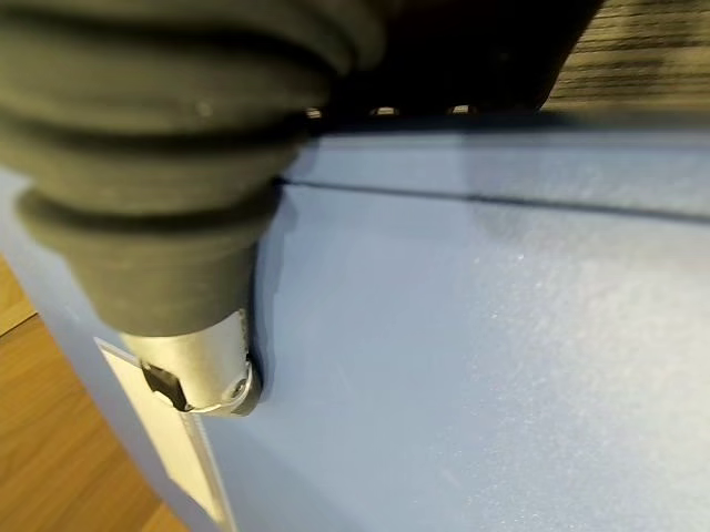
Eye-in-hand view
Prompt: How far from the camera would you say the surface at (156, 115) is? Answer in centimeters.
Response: 6.0 centimeters.

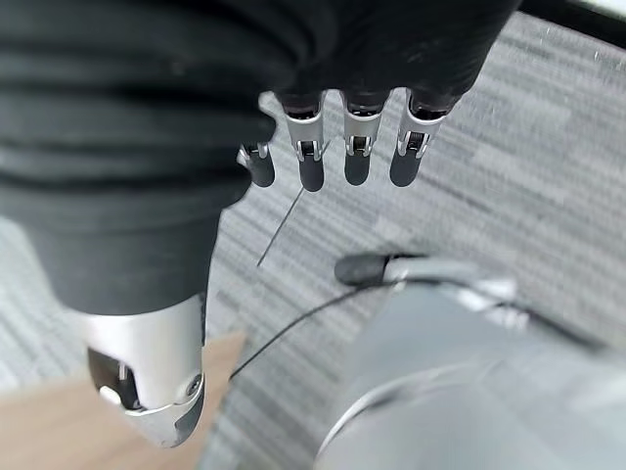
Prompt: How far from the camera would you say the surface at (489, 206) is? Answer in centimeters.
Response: 56.2 centimeters.

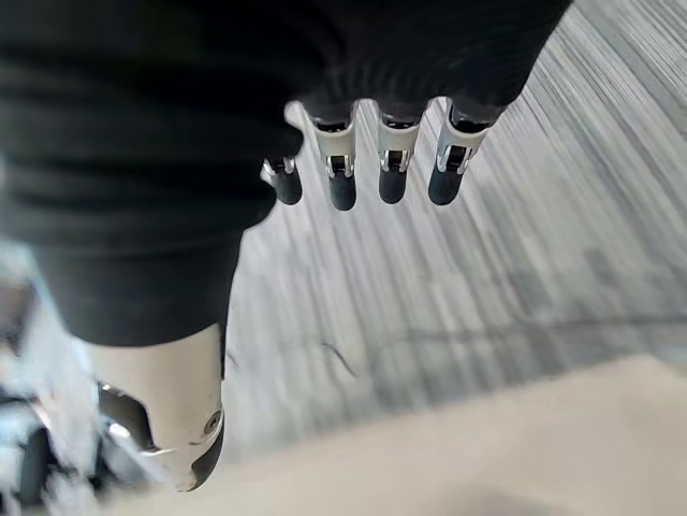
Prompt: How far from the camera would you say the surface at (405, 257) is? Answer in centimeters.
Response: 76.6 centimeters.

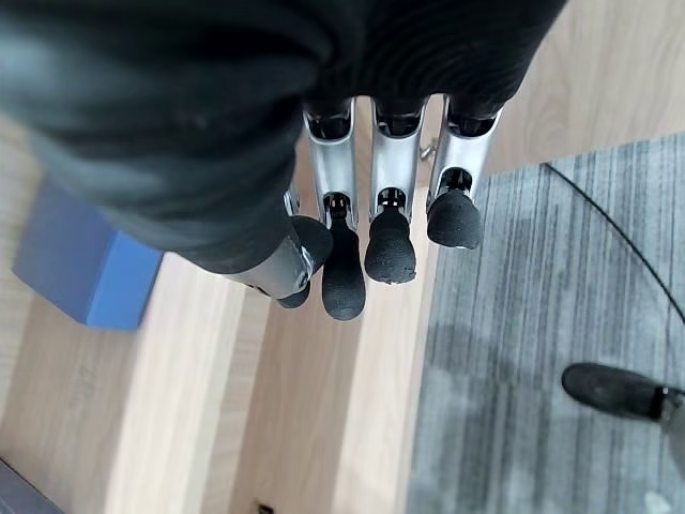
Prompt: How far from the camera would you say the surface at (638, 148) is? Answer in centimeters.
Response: 53.9 centimeters.

